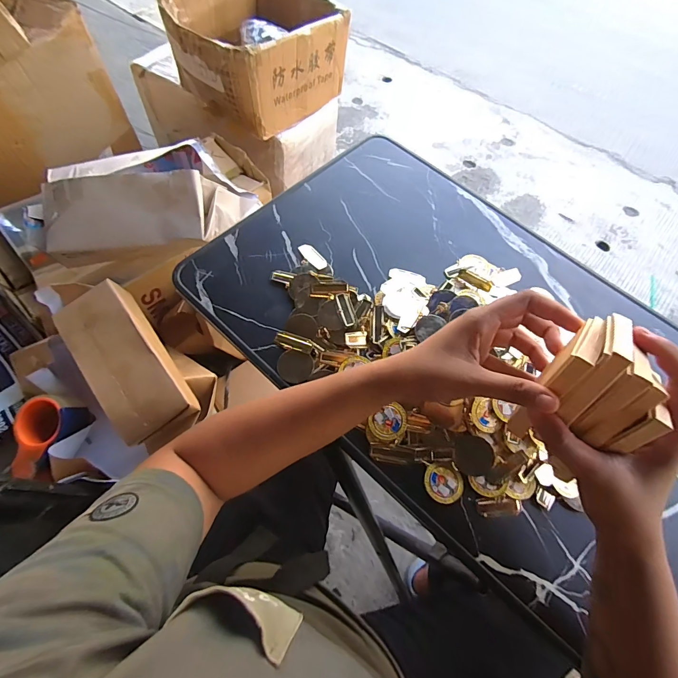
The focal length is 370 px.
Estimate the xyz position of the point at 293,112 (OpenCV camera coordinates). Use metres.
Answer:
(-0.126, -0.627, 1.028)

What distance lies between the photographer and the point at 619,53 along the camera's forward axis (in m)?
1.962

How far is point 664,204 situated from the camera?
169.4cm

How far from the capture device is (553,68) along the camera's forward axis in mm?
2013

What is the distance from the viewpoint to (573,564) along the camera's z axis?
0.335 meters

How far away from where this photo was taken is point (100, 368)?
62.2cm

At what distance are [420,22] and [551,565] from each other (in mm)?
2831

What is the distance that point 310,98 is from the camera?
41.08 inches

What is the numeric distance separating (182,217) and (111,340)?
25.2cm

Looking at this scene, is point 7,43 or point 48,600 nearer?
point 48,600

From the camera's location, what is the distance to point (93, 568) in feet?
0.691

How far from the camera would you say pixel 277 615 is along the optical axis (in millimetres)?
247

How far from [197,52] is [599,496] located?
1.105 m

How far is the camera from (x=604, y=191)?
1.681 meters

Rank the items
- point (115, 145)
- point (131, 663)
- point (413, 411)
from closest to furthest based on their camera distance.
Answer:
1. point (131, 663)
2. point (413, 411)
3. point (115, 145)

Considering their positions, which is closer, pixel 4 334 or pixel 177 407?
pixel 177 407

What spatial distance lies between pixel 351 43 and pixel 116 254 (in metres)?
2.172

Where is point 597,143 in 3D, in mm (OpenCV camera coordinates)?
(1308, -988, 1881)

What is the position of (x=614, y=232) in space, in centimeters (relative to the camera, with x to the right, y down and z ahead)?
(117.9, -45.7, 159.0)

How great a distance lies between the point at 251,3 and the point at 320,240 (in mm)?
1035

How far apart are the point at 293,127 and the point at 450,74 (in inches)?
59.91

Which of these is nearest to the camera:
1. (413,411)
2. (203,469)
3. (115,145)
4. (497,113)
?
(203,469)

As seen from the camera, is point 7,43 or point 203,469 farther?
point 7,43
